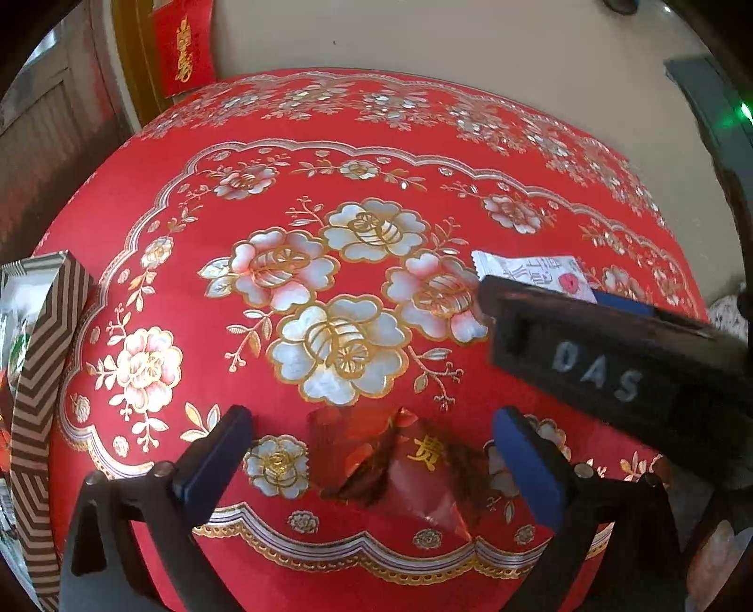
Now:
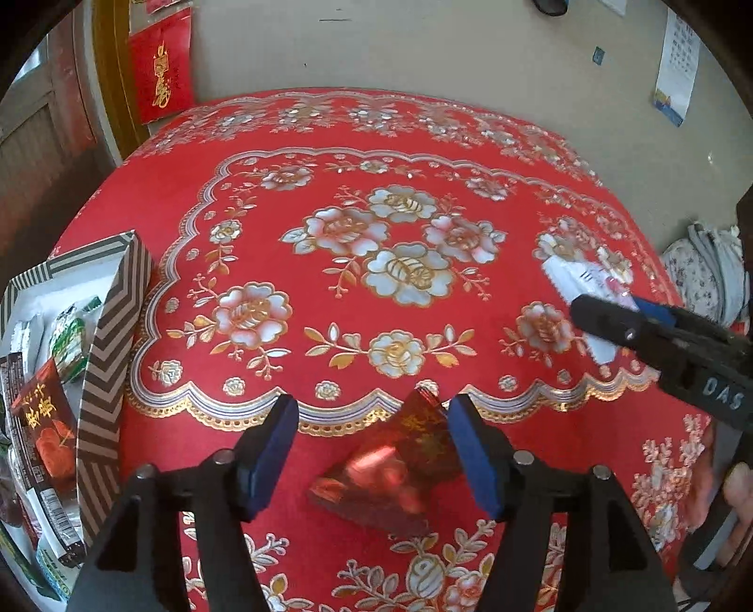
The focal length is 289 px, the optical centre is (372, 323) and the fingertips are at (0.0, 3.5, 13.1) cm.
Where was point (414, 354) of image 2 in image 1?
[300, 475]
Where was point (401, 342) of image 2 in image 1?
[289, 454]
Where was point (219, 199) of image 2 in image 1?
[169, 206]
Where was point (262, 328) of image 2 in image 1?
[151, 391]
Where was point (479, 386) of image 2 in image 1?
[380, 536]
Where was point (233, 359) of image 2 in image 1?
[123, 417]
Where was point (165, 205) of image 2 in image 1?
[128, 207]
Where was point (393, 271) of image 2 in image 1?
[314, 343]
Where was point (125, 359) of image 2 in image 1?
[55, 383]
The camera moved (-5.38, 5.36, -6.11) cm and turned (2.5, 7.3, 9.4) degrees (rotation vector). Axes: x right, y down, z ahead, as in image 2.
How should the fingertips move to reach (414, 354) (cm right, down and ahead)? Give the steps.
Match in image 1: (300, 475)
Lens distortion: too large to triangulate
Depth by eye ≈ 15.7 cm
Right of the camera = (x − centre x) × depth ÷ focal length = (414 − 372) × 15.7 ÷ 289 = 2.3 cm
Down from the camera = (y − centre y) × depth ÷ focal length = (354 − 323) × 15.7 ÷ 289 = 1.7 cm
Offset = (right, down, depth) − fingertips = (2.3, 1.7, 15.7) − (0.0, 3.5, 13.1) = (2.3, -1.8, 2.6) cm
Between the fingers? no
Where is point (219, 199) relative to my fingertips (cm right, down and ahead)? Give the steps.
Match in image 1: (169, 206)
Lens distortion: too large to triangulate
Depth by eye ≈ 21.1 cm
Right of the camera ≈ -13.4 cm
Down from the camera ≈ -10.9 cm
Offset = (right, down, depth) − fingertips = (-13.4, -10.9, 21.1) − (0.0, 3.5, 13.1) = (-13.4, -14.4, 8.0) cm
Between the fingers? no
